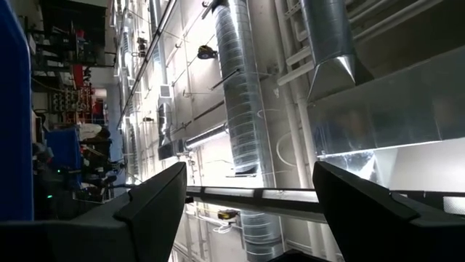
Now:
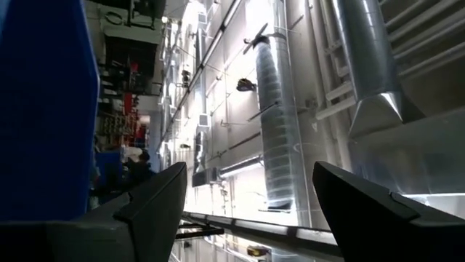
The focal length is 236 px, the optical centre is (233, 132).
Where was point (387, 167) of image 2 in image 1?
[341, 126]
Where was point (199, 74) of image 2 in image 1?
[156, 42]
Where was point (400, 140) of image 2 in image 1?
[353, 101]
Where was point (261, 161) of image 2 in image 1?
[227, 130]
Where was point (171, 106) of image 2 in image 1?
[129, 78]
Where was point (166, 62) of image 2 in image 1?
[118, 28]
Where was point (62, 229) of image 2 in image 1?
on the gripper
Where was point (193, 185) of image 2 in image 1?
[160, 158]
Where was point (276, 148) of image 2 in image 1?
[240, 116]
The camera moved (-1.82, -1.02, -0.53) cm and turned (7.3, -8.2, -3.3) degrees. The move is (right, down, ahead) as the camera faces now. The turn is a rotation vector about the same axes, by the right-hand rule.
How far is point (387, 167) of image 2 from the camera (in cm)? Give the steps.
In image 1: (341, 126)
Lens distortion: small
Without the rotation = (341, 126) rotated by (-7.3, 8.2, 3.3) degrees = (385, 165)
Shift in x = 385 - 387 = -2 px, too small to triangulate
Depth ≈ 139.9 cm
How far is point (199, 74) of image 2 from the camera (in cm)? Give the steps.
In image 1: (156, 42)
Lens distortion: small
Without the rotation = (156, 42) rotated by (-7.3, 8.2, 3.3) degrees = (198, 74)
Shift in x = 198 - 199 = -1 px, too small to triangulate
Depth ≈ 521.1 cm
